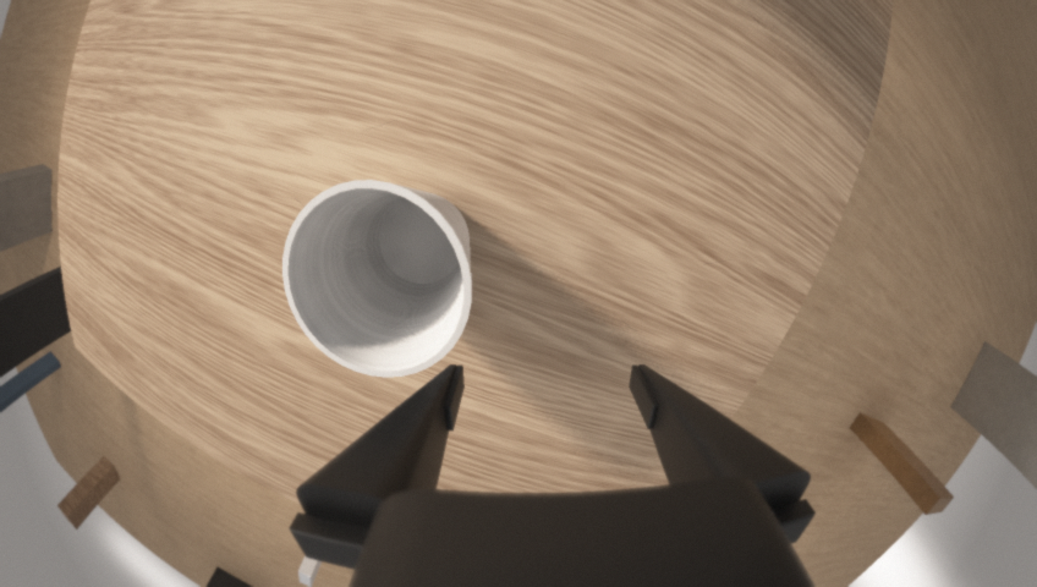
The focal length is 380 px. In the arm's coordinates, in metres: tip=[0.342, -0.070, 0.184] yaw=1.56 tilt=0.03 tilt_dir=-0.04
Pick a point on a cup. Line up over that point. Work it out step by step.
Cup: at (379, 276)
Where the gripper would land: (539, 292)
Offset right in the image ≈ -0.090 m
Offset up in the image ≈ 0.014 m
Image right, in the arm's axes = (cos(yaw), sin(yaw)) = (cos(1.56), sin(1.56)) = (0.011, 1.000)
Image up, in the arm's axes = (-sin(yaw), cos(yaw)) = (-1.000, 0.011)
Move = offset right * image right + offset up * image up = -0.090 * (0.011, 1.000) + 0.014 * (-1.000, 0.011) = (-0.015, -0.090) m
Goal = tip + move = (0.342, -0.070) + (-0.015, -0.090) = (0.327, -0.160) m
Length of the move = sqrt((-0.015)^2 + (-0.090)^2) = 0.091 m
Lined up before moving (within 0.02 m)? 0.091 >= 0.02, so no
